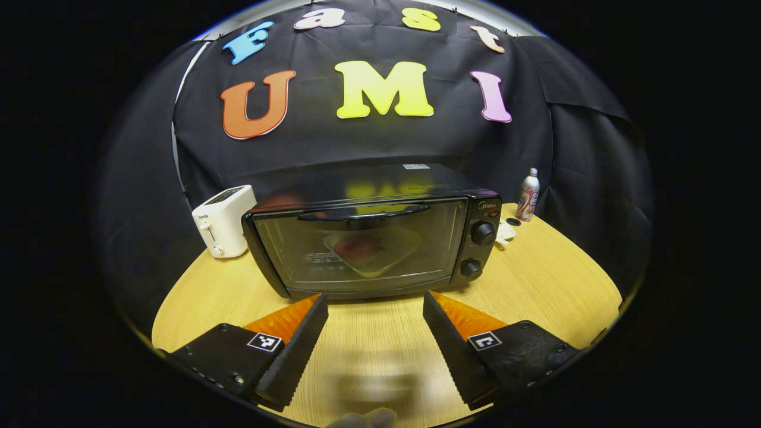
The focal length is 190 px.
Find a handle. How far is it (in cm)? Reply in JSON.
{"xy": [368, 211], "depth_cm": 18.9}
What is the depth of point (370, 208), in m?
0.191
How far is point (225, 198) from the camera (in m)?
0.370
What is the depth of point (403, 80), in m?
0.489
